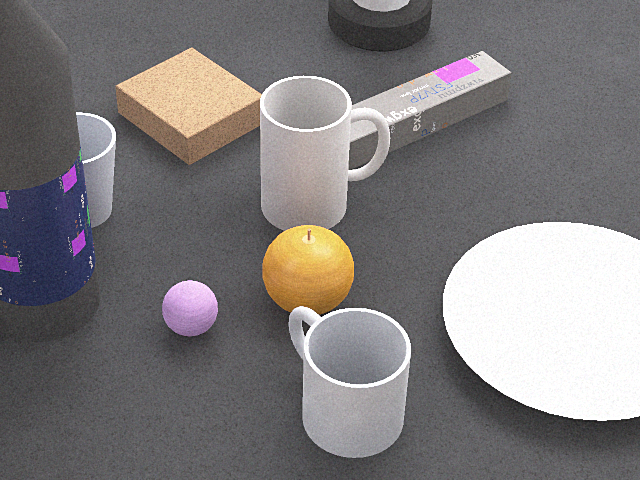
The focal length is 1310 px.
(1) I need the width of the ball.
a: 7.3 in
b: 1.6 in
c: 2.7 in
d: 4.4 in
Solution: b
(2) Give an estimate of the distance between the mug at (310, 156) and the box at (189, 105).
a: 7.0 in
b: 3.1 in
c: 4.6 in
d: 2.0 in
Solution: a
(3) open gripper how much for the box at (189, 105)?
a: 4.3 in
b: 6.7 in
c: 2.7 in
d: 10.6 in
Solution: a
(4) how far away is the ball from the camera in this shot
a: 89.3 in
b: 38.8 in
c: 58.9 in
d: 135.3 in
Solution: b
